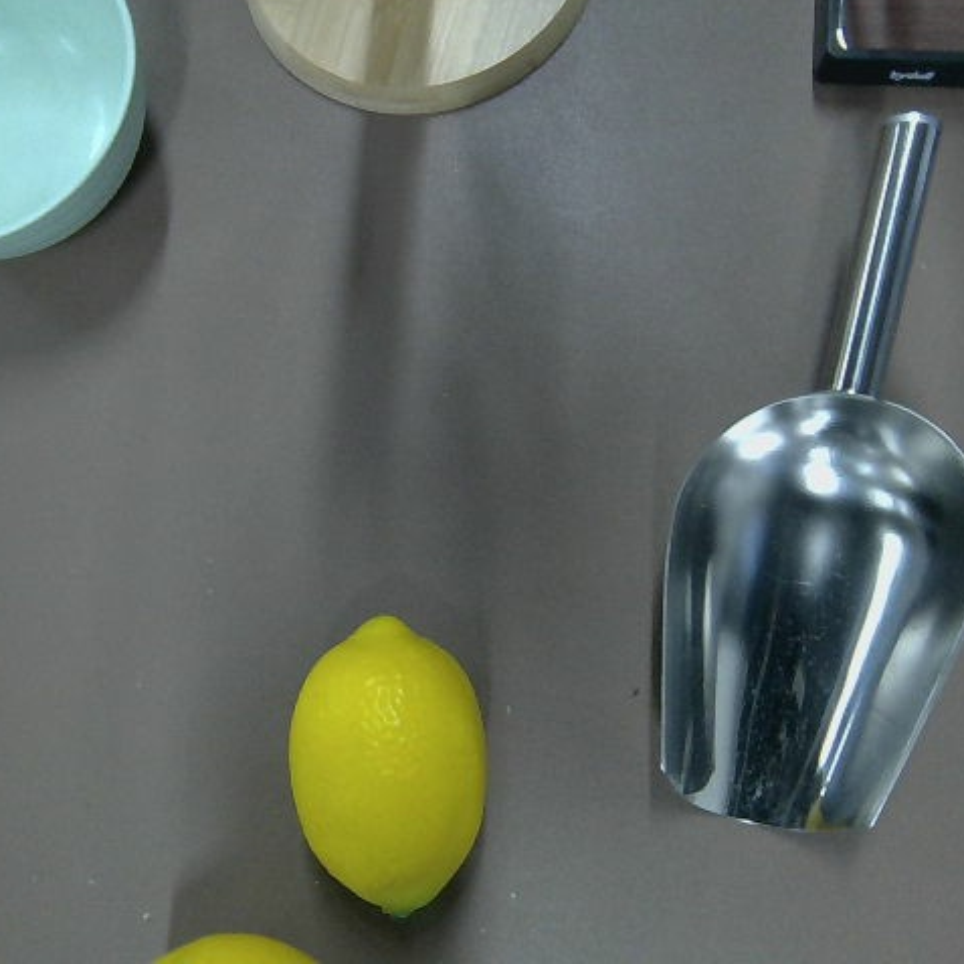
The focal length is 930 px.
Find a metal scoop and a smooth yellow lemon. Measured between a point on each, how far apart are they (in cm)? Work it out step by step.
Metal scoop: at (831, 544), depth ≈ 30.9 cm
Smooth yellow lemon: at (387, 726), depth ≈ 28.3 cm
Offset across the image ≈ 15.6 cm
Depth offset = 30.9 − 28.3 = 2.6 cm
Total distance = √(offset across the image² + depth offset²) = √(15.6² + 2.6²) = 15.8 cm
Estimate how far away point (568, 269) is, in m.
0.364
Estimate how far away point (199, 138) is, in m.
0.392
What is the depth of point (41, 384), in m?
0.382
